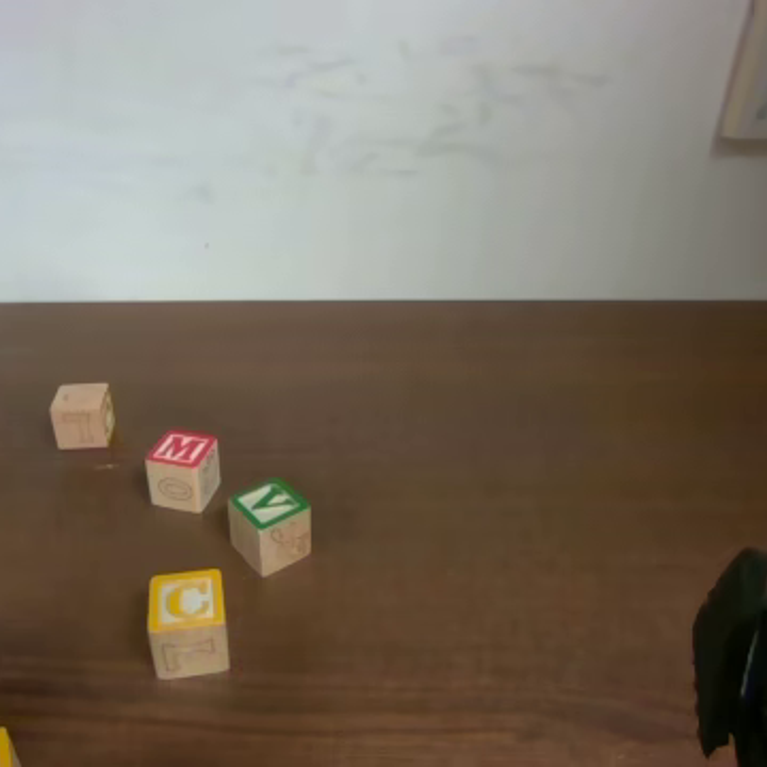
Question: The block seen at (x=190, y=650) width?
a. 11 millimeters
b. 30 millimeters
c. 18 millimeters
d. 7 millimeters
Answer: b

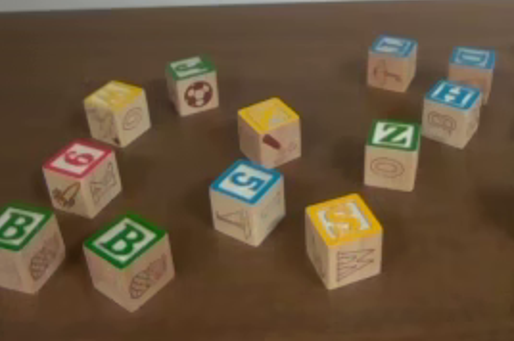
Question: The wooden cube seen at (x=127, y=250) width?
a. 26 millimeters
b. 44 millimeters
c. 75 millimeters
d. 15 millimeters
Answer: b

